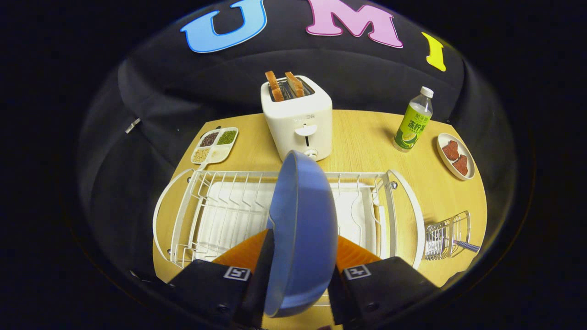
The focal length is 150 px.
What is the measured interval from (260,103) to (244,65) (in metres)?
0.197

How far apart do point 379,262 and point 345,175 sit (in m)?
0.195

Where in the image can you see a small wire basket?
(447, 233)

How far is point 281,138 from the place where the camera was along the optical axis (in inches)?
10.67

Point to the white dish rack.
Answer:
(202,183)

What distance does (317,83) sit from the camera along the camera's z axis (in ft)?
1.454

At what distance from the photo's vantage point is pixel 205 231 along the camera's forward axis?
0.268 m

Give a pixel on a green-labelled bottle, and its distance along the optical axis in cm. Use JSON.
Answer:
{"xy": [413, 121], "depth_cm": 25.5}

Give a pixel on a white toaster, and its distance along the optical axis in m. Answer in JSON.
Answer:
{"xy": [298, 121], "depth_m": 0.235}

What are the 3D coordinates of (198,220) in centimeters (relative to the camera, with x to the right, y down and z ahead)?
(-23.9, 13.6, 28.7)

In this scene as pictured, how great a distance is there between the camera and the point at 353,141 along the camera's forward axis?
387 millimetres

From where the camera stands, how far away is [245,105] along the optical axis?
53.3 cm

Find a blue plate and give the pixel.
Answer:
[300,229]

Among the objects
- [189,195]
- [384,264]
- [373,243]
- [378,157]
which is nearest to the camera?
[384,264]

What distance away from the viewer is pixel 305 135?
243 mm

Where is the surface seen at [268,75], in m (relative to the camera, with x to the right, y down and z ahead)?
(-0.057, -0.215, 0.234)

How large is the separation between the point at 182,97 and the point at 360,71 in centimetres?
73.4

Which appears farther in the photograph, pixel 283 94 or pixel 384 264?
pixel 283 94

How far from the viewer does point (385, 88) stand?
1.399 ft

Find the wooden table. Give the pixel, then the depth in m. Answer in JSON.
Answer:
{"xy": [367, 137], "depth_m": 0.389}

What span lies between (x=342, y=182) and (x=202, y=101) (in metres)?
0.653

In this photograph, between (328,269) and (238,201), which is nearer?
(328,269)

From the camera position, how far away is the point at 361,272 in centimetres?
5.8
